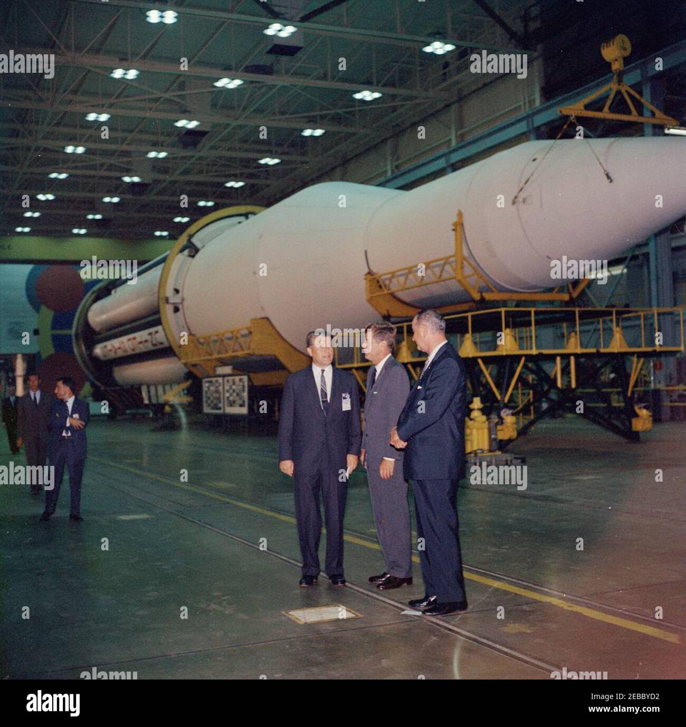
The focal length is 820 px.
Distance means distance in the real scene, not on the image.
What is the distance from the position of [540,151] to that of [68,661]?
9129 millimetres

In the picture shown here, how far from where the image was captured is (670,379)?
73.6 ft

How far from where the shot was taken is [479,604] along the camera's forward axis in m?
5.05

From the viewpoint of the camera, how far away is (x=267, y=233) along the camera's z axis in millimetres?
16109

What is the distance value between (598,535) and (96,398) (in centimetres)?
2902

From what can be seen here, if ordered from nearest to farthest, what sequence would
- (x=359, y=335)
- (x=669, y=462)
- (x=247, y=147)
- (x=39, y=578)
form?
1. (x=39, y=578)
2. (x=669, y=462)
3. (x=359, y=335)
4. (x=247, y=147)

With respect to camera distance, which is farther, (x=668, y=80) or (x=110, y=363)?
(x=110, y=363)

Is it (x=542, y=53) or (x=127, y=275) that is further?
(x=127, y=275)

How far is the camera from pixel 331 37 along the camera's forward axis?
2414 cm

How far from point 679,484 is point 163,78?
2221 centimetres

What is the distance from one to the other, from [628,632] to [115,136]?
98.1 feet

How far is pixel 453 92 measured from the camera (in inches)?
1049

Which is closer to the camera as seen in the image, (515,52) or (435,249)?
(435,249)

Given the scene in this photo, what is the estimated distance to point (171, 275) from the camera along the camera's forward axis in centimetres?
2100

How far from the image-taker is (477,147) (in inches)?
1006

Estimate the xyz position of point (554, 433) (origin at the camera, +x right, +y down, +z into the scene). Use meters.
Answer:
(4.82, 1.61, 18.67)

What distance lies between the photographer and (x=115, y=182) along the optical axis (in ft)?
124

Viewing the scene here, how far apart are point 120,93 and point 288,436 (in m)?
25.4

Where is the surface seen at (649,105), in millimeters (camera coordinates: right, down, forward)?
(4502, -3782, 12008)

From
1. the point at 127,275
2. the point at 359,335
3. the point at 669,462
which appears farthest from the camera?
the point at 127,275

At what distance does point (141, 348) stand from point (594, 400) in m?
13.9

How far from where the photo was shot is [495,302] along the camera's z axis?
42.4 ft

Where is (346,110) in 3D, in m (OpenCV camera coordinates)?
(0.13, -8.40, 27.16)
